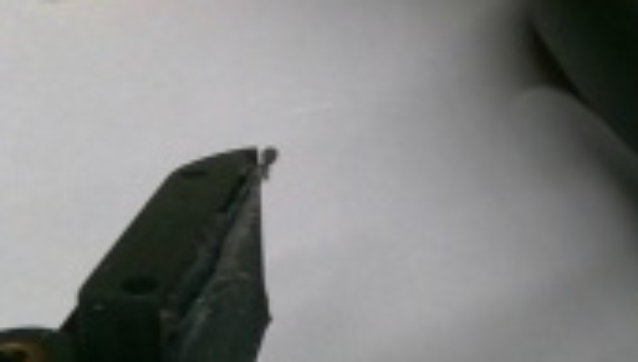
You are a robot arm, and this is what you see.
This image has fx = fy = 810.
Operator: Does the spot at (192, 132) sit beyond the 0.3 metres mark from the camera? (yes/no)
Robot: No.
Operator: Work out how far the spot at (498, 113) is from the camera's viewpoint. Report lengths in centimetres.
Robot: Around 19.1 centimetres.
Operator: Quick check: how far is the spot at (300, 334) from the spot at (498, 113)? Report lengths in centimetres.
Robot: Around 7.4 centimetres.
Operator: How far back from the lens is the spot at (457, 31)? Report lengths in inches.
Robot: Around 8.2 inches.
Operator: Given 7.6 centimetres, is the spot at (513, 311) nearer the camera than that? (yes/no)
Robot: No.
